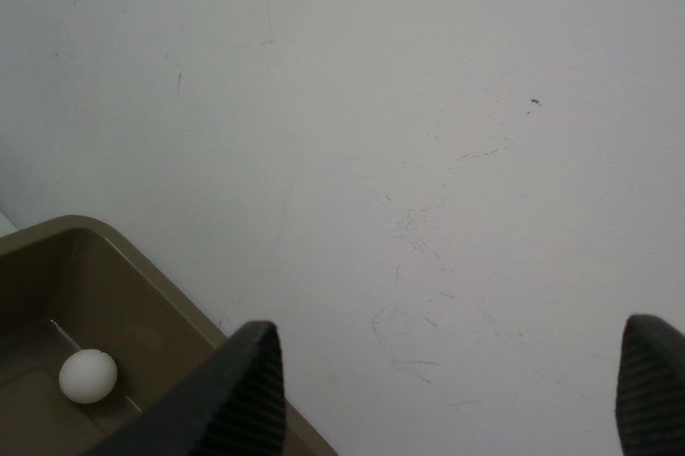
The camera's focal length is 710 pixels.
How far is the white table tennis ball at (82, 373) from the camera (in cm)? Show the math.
True span ≈ 3.9 cm
Edge pixels: (63, 364), (111, 388)
Span in the image = √((111 − 63)² + (388 − 364)²) = 54 px
Distance = focal length × true span ÷ span in the image = 710 × 3.9 ÷ 54 = 51.3 cm
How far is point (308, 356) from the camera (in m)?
0.540
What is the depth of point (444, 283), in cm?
47.9
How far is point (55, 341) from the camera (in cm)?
57.3
